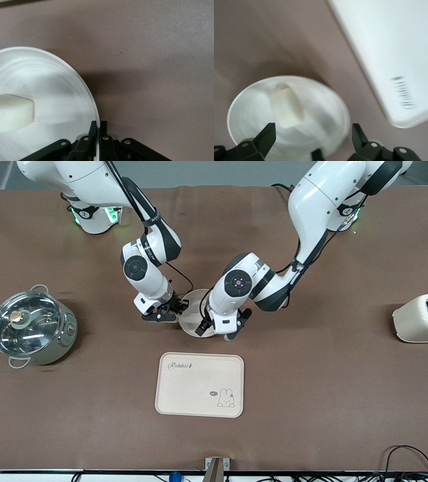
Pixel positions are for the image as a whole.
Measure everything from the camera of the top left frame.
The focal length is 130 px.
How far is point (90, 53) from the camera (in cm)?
15.3
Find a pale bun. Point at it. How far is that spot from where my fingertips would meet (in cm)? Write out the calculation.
Where the fingertips would meet: at (99, 128), depth ≈ 16.4 cm
Pale bun: at (13, 112), depth ≈ 15.6 cm
Forward = object depth − fingertip depth = 15.6 − 16.4 = -0.8 cm
Right of the fingertips ≈ -10.4 cm
Down from the fingertips ≈ -2.1 cm
Straight-line distance = √(forward² + right² + down²) = √((-0.8)² + (-10.4)² + (-2.1)²) = 10.6 cm
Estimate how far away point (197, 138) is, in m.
0.147
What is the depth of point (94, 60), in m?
0.154
